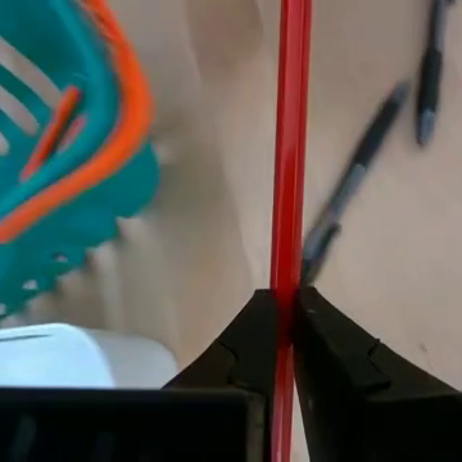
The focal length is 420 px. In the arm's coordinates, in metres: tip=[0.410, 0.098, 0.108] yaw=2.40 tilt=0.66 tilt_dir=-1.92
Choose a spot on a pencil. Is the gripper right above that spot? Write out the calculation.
Pencil: pixel (289, 167)
Where the gripper would land: (329, 325)
Gap right in the picture ≈ 0.006 m (measured in the arm's xy plane; from this camera angle, the point appears left of the landing spot)
Gap up in the picture ≈ 0.030 m
Picture right, in the arm's axes = (cos(yaw), sin(yaw)) = (cos(2.40), sin(2.40)) = (-0.737, 0.675)
Picture up, in the arm's axes = (-sin(yaw), cos(yaw)) = (-0.675, -0.737)
Move = gap right × picture right + gap up × picture up = 0.006 × (-0.737, 0.675) + 0.030 × (-0.675, -0.737) = (-0.025, -0.018) m
New position = tip + move = (0.410, 0.098) + (-0.025, -0.018) = (0.385, 0.080) m
Length of the move = √((-0.025)² + (-0.018)²) = 0.031 m
Lined up (within 0.02 m)? 0.031 ≥ 0.02, so no
